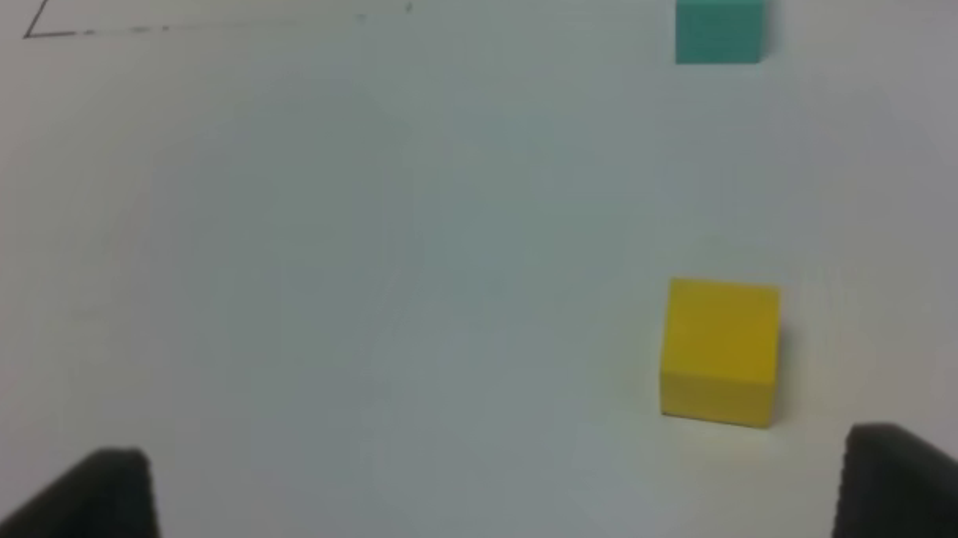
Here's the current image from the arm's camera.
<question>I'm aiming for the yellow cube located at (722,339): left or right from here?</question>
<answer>right</answer>
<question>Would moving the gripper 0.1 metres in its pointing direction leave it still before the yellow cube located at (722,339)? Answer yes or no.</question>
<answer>yes</answer>
